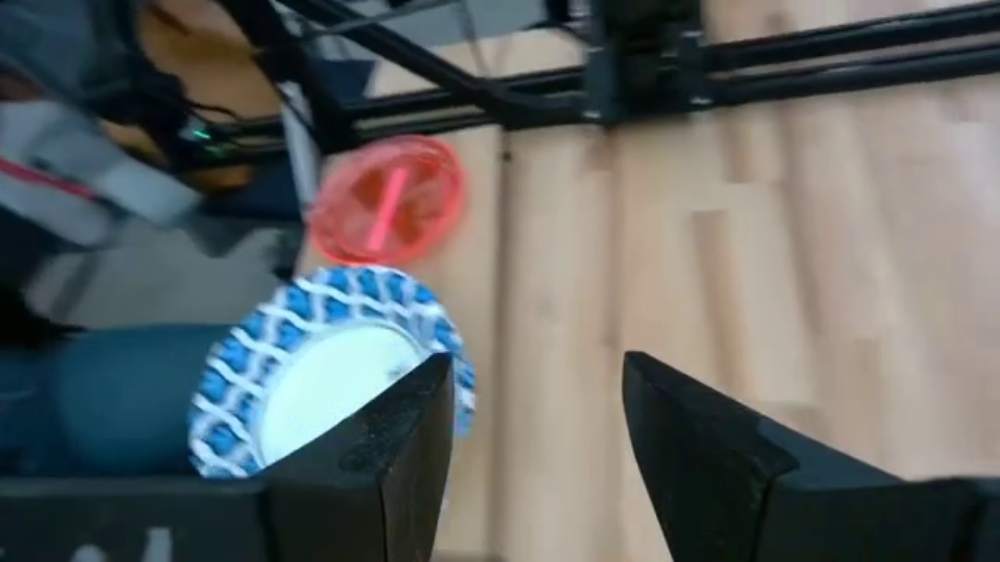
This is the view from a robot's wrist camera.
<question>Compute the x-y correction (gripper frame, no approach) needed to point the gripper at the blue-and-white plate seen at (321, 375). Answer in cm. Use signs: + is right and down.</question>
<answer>-14.3, 14.3</answer>
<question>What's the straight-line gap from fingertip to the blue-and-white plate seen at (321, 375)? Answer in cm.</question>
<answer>31.3</answer>
